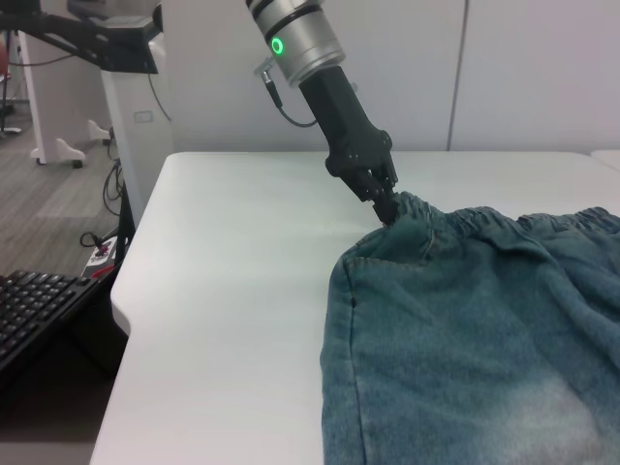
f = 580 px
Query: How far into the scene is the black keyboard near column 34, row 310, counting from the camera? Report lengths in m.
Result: Approximately 0.77 metres
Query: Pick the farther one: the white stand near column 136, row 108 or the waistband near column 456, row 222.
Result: The white stand
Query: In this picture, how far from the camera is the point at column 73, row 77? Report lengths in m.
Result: Approximately 3.12 metres
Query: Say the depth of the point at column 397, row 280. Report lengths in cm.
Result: Approximately 46 centimetres
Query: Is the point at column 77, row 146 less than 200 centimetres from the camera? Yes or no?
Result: No
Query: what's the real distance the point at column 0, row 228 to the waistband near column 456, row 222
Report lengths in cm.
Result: Approximately 225 centimetres
